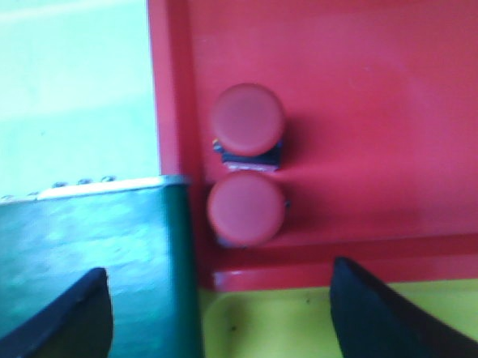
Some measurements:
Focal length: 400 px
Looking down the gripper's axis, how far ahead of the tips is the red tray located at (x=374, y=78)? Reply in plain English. Only counting the approach direction, the red tray located at (x=374, y=78) is forward of the fingertip plane by 18.0cm.
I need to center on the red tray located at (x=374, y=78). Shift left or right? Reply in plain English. To center on the red tray located at (x=374, y=78), the arm must translate right.
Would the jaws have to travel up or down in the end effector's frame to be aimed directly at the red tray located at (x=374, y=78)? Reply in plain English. In gripper coordinates, the vertical direction toward the red tray located at (x=374, y=78) is up.
